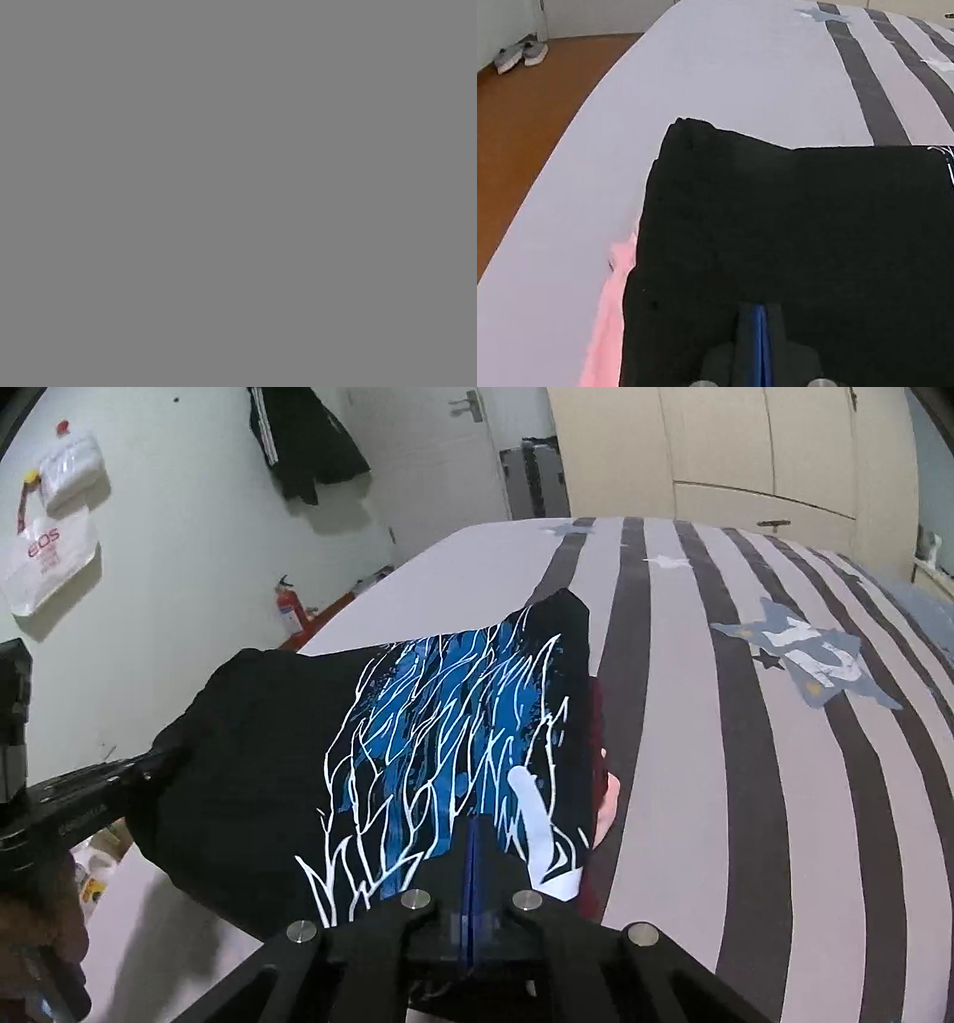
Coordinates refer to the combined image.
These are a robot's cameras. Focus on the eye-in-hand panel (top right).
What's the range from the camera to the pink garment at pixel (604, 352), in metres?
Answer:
0.189 metres
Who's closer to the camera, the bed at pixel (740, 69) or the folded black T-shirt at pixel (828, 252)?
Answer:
The folded black T-shirt
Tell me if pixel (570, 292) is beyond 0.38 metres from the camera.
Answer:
No
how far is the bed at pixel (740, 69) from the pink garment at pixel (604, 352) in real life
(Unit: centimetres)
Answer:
35.5 centimetres
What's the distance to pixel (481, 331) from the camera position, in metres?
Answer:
0.195 metres
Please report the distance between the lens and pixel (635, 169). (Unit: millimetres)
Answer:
307 millimetres
